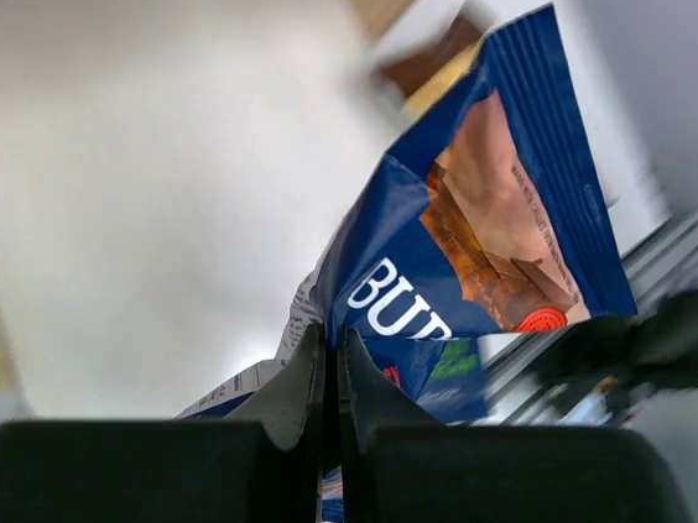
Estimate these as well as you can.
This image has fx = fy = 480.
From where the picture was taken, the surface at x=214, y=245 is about 39.8 cm away.
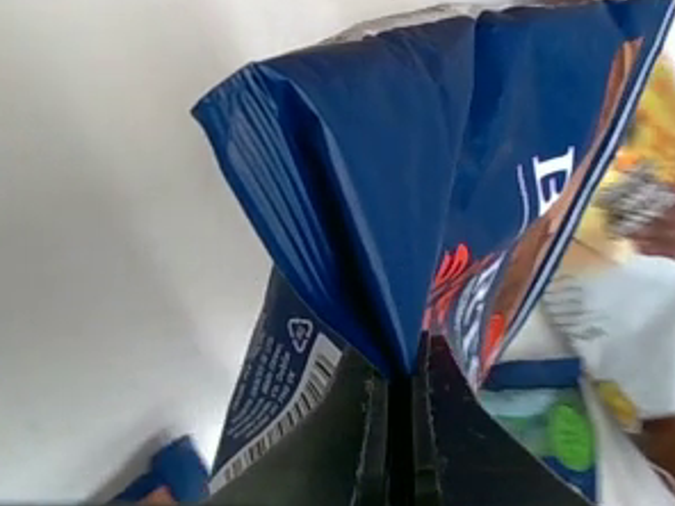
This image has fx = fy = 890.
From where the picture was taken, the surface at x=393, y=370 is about 12.1 cm away.
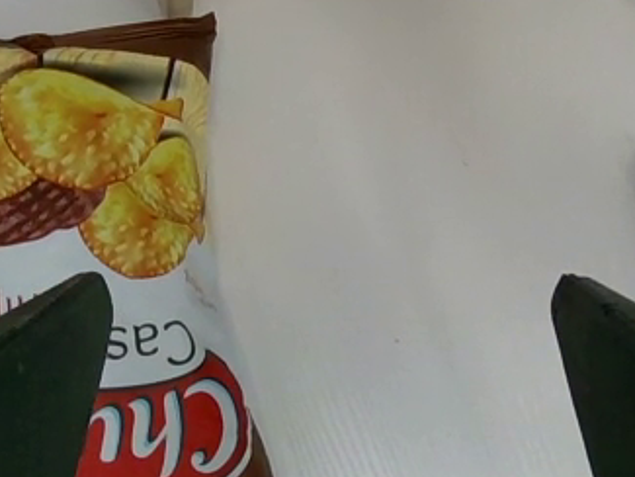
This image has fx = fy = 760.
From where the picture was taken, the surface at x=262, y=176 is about 42.8 cm away.
